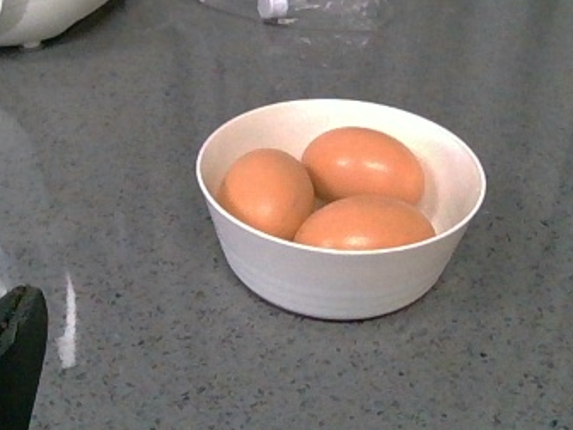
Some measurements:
Euclidean distance to the white bowl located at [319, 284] from fingertips (cm)	15.2
